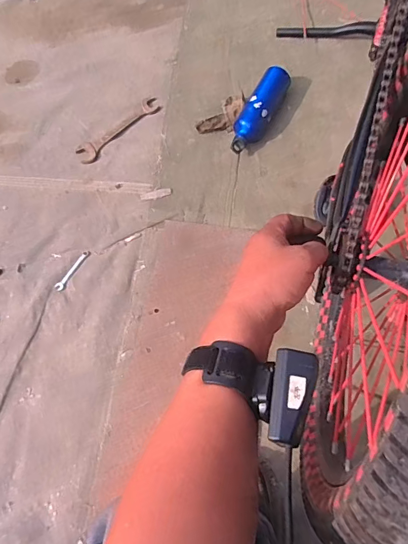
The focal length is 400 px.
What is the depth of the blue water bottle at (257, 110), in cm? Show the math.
Edges: (282, 67), (236, 153)
True size parallel to the image plane ≈ 24.5 cm
Size in pixels = √((282 - 236)² + (153 - 67)²) = 98 px
Distance from the camera = focal length × true size / size in pixels = 400 × 24.5 / 98 = 100.0 cm
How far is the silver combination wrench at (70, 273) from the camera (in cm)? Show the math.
Edges: (90, 251), (56, 290)
True size parallel to the image plane ≈ 11.9 cm
Size in pixels = √((90 - 56)² + (290 - 251)²) = 52 px
Distance from the camera = focal length × true size / size in pixels = 400 × 11.9 / 52 = 91.5 cm
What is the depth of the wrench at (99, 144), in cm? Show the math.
Edges: (80, 160), (160, 103)
True size parallel to the image plane ≈ 25.9 cm
Size in pixels = √((160 - 80)² + (160 - 103)²) = 98 px
Distance from the camera = focal length × true size / size in pixels = 400 × 25.9 / 98 = 105.7 cm
